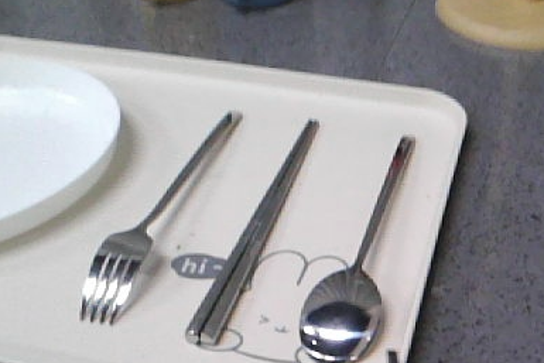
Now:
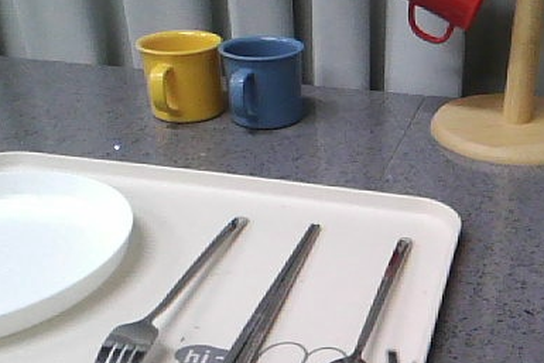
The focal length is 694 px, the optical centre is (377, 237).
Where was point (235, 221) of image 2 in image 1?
[228, 115]
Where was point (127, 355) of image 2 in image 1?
[122, 265]
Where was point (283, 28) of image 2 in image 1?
out of view
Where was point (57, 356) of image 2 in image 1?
[50, 265]
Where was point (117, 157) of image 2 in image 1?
[101, 42]
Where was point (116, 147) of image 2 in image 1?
[99, 30]
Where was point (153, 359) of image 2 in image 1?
[149, 269]
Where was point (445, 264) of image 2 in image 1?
[450, 166]
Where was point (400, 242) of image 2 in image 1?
[403, 140]
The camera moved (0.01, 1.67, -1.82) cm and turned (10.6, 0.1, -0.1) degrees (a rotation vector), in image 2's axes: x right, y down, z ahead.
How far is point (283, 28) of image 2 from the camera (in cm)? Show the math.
In image 1: out of view, so can't triangulate
Depth ≈ 73.8 cm
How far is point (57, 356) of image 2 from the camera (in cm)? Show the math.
In image 1: (50, 265)
Lens distortion: small
Without the rotation = (50, 265) rotated by (-10.6, -0.1, 0.1) degrees = (40, 396)
Shift in y = 396 − 356 = 40 px
Pixels from centre = 396 − 237 = 159 px
Depth = (focal length × move down − pixels from centre × move ahead) / shift = (694 × 1.67 − 159 × (-1.82)) / 40 = (1158.98 − (-289.38)) / 40 = 1448.36 / 40 = 36.2 cm
